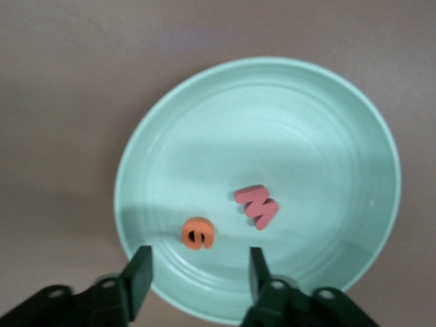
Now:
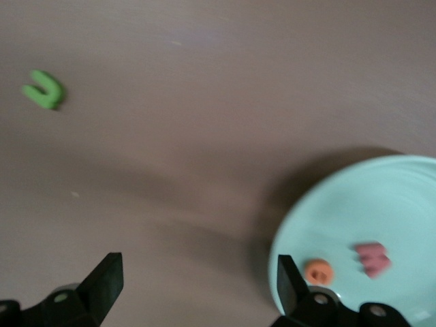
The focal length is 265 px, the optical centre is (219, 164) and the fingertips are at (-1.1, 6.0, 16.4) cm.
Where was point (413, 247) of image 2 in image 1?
[302, 183]
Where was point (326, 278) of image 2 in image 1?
[207, 238]
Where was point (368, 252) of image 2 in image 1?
[251, 198]
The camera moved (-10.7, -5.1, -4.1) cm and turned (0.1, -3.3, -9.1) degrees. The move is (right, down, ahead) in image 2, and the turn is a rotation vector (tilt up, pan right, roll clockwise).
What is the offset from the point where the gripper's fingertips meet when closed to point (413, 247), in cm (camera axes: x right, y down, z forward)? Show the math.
Match in image 1: (302, 183)
Lens distortion: small
Corrected for the turn = (302, 183) rotated by (-0.1, 3.3, 9.1) degrees = (315, 198)
Parallax in x = 315 - 413 = -98 px
Pixels from centre = 315 - 219 = 96 px
Depth = (focal length × move right - pixels from centre × move ahead) / parallax = (265 × (-10.7) - 96 × (-4.1)) / (-98) = (-2835.5 - (-393.6)) / (-98) = -2441.9 / (-98) = 24.9 cm
Right of the camera ≈ 18.5 cm
Down from the camera ≈ 8.0 cm
Offset = (right, down, depth) - fingertips = (18.5, 8.0, 24.9) - (-1.1, 6.0, 16.4) = (19.6, 2.0, 8.5) cm
Between the fingers? no
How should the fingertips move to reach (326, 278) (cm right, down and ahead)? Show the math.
Match in image 1: (207, 238)
Lens distortion: small
Corrected for the turn = (207, 238) rotated by (-0.1, 3.3, 9.1) degrees = (211, 237)
Parallax in x = 211 - 326 = -115 px
Pixels from centre = 211 - 219 = -8 px
Depth = (focal length × move right - pixels from centre × move ahead) / parallax = (265 × (-10.7) - (-8) × (-4.1)) / (-115) = (-2835.5 - 32.8) / (-115) = -2868.3 / (-115) = 24.9 cm
Right of the camera ≈ 10.2 cm
Down from the camera ≈ 10.9 cm
Offset = (right, down, depth) - fingertips = (10.2, 10.9, 24.9) - (-1.1, 6.0, 16.4) = (11.3, 4.9, 8.5) cm
Between the fingers? no
